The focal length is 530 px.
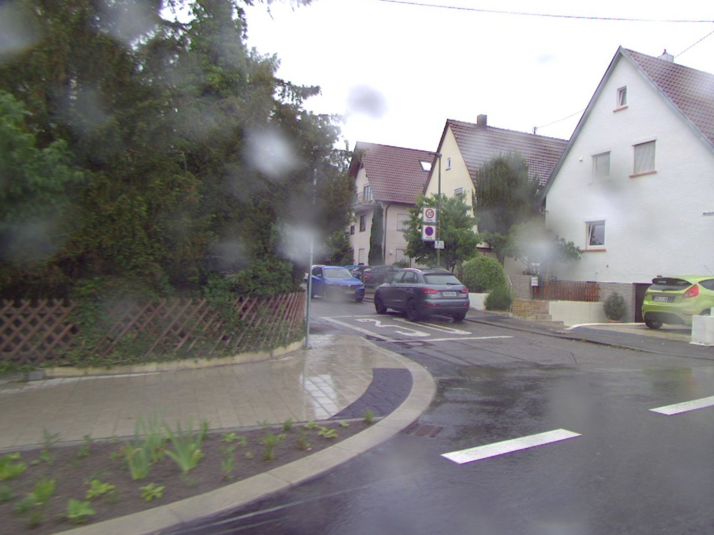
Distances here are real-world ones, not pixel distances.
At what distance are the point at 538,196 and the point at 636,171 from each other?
18.0 ft

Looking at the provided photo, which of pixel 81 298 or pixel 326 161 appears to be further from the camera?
pixel 326 161

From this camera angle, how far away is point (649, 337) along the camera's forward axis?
11.3 meters

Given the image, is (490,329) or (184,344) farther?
(490,329)

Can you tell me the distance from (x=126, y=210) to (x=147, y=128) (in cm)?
122

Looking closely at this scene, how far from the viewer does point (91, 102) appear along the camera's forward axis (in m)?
6.70

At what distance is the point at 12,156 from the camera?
5666 mm

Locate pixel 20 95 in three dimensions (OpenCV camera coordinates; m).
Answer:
(-3.92, -1.94, 6.40)

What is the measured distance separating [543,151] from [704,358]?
1009 inches

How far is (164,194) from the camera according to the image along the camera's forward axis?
6.92 metres

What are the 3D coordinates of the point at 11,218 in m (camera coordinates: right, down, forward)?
(-3.80, -0.52, 6.06)

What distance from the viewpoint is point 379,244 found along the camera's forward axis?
42.3 m

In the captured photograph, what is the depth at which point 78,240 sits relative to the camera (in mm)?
6578

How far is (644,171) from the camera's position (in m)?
19.1

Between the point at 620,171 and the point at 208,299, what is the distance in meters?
18.3

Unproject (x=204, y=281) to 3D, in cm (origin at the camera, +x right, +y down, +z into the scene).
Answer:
(-214, 19, 763)

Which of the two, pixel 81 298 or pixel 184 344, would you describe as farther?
pixel 184 344

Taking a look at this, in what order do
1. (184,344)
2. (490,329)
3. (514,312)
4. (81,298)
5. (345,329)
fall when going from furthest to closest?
(514,312) → (490,329) → (345,329) → (184,344) → (81,298)

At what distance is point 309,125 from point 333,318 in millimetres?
7683

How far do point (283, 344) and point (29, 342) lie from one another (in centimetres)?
346

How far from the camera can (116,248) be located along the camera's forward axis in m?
6.70

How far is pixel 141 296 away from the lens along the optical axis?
7.00m

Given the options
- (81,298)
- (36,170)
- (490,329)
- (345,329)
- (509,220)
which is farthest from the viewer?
(509,220)
